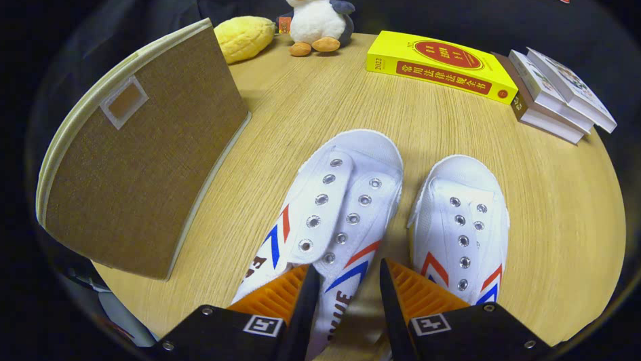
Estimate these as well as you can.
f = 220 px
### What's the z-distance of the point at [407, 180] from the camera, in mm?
It's about 206 mm away.

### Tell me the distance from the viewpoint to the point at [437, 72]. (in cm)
It's 26.9 cm away.

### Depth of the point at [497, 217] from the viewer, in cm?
Maybe 12.5 cm.

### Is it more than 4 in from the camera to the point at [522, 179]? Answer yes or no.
yes

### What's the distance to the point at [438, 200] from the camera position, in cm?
14.3 cm, roughly.

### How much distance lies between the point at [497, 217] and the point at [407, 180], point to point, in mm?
About 98 mm, straight-line.

